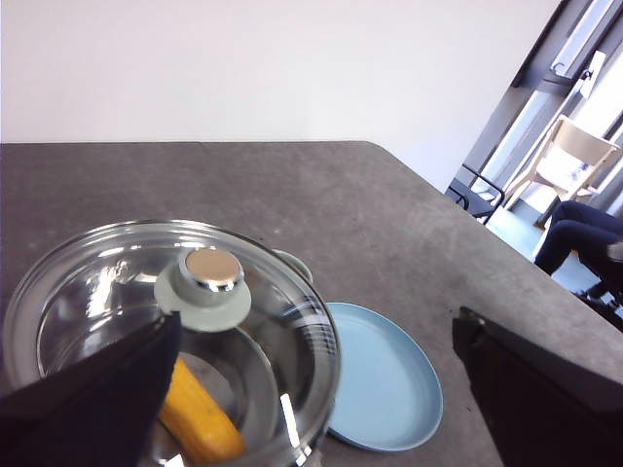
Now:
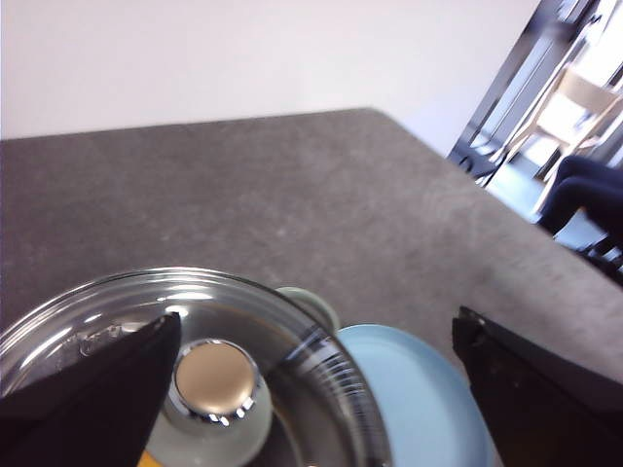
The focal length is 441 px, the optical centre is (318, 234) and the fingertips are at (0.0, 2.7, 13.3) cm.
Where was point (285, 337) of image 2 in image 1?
[267, 282]
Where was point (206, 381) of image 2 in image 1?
[206, 269]
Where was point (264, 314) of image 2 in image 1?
[252, 264]
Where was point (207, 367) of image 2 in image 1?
[208, 262]
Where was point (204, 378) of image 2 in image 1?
[205, 267]
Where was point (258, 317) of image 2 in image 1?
[246, 266]
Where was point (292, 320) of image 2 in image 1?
[275, 270]
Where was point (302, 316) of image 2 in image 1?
[282, 267]
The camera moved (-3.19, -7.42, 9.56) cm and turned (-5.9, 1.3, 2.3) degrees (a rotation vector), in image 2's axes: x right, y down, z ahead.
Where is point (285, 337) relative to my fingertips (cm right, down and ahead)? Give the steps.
Match in image 1: (267, 282)
Lens distortion: small
Corrected for the turn = (267, 282) rotated by (5.9, -1.3, -2.3) degrees = (258, 239)
Shift in y = 239 - 337 = -98 px
Pixels from centre = 239 - 234 = 5 px
Depth = (focal length × move down - pixels from centre × move ahead) / shift = (441 × (-7.42) - 5 × 9.56) / (-98) = (-3272.22 - 47.8) / (-98) = -3320.02 / (-98) = 33.9 cm
Right of the camera = (x - centre x) × depth / focal length = (285 - 318) × 33.9 / 441 = -2.5 cm
Down from the camera = (y - centre y) × depth / focal length = (337 - 234) × 33.9 / 441 = 7.9 cm
From the fingertips = (right, down, depth) - fingertips = (-2.5, 7.9, 33.9) - (0.0, 2.7, 13.3) = (-2.5, 5.2, 20.6) cm
Between the fingers? no
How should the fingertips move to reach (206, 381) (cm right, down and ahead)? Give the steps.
Match in image 1: (206, 269)
Lens distortion: small
Corrected for the turn = (206, 269) rotated by (5.9, -1.3, -2.3) degrees = (196, 228)
Shift in y = 228 - 381 = -153 px
Pixels from centre = 228 - 234 = -6 px
Depth = (focal length × move down - pixels from centre × move ahead) / shift = (441 × (-7.42) - (-6) × 9.56) / (-153) = (-3272.22 - (-57.36)) / (-153) = -3214.86 / (-153) = 21.0 cm
Right of the camera = (x - centre x) × depth / focal length = (206 - 318) × 21.0 / 441 = -5.3 cm
Down from the camera = (y - centre y) × depth / focal length = (381 - 234) × 21.0 / 441 = 7.0 cm
From the fingertips = (right, down, depth) - fingertips = (-5.3, 7.0, 21.0) - (0.0, 2.7, 13.3) = (-5.3, 4.3, 7.7) cm
Between the fingers? no
